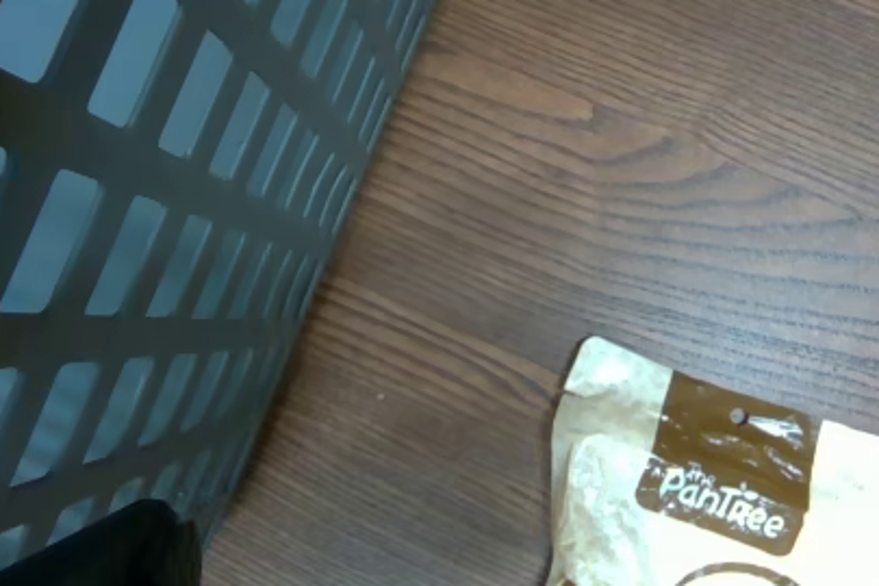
Query: Of the two upright gridlines in a rule-of-thirds overlay, which one, left or right, is closer to the snack pouch?
Result: right
Query: If this photo were printed and then turned round through a half circle, which side would the snack pouch be on, right or left?
Result: left
